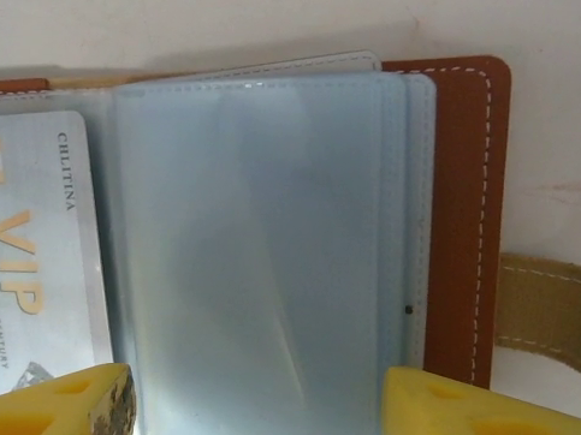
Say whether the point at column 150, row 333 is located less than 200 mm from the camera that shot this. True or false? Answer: True.
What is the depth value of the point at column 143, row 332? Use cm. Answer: 11.1 cm.
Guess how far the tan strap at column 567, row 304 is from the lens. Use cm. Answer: 10.1 cm.
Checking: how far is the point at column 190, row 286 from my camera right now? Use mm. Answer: 104 mm.
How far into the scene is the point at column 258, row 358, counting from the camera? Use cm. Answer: 10.3 cm.
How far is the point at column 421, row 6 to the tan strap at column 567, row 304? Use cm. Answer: 6.8 cm.
